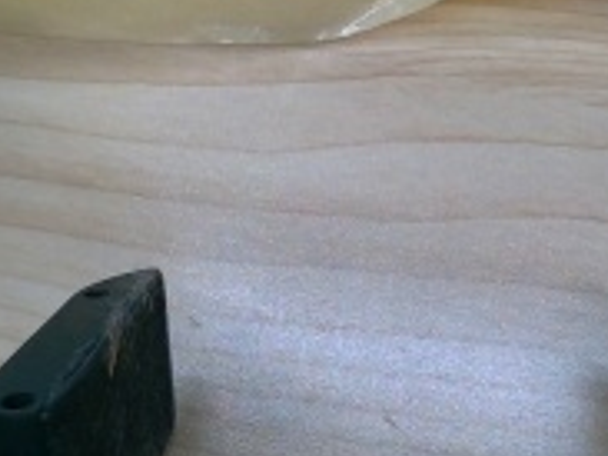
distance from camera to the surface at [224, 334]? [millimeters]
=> 112
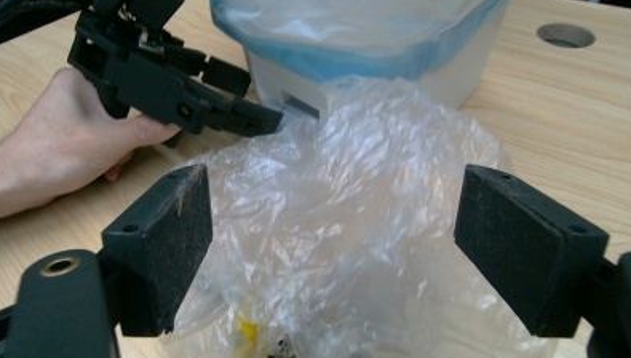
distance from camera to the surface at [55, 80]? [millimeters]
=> 213
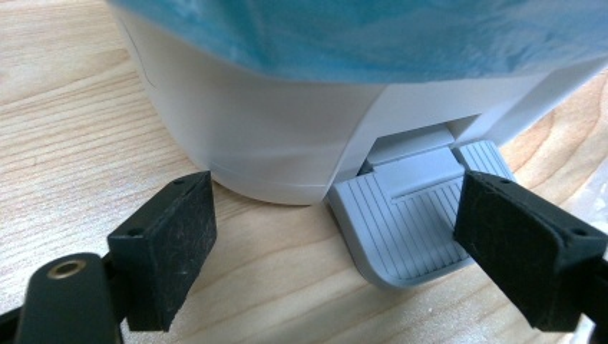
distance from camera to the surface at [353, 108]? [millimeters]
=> 68
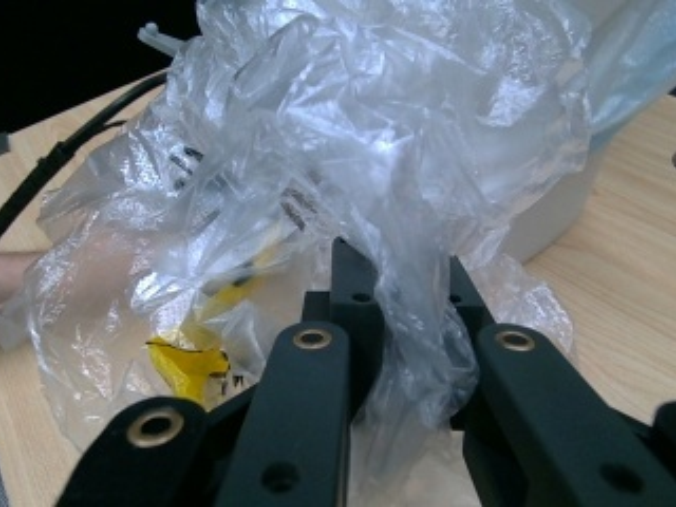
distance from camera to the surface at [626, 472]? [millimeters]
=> 48
